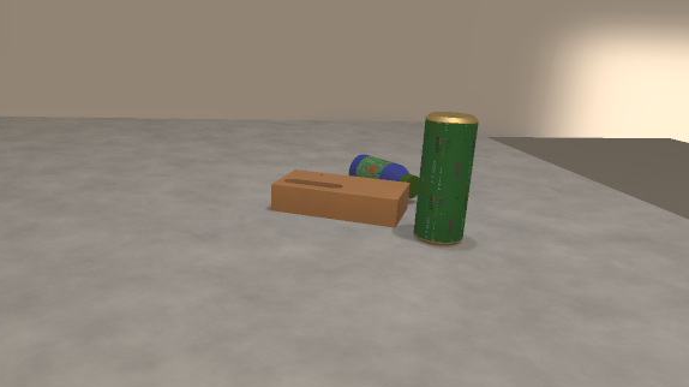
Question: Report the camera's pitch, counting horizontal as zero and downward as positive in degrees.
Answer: 15

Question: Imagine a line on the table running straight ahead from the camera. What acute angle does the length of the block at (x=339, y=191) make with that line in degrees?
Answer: 76

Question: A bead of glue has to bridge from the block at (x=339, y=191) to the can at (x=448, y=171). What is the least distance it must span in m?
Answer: 0.026

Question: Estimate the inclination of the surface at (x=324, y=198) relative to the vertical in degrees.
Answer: 0

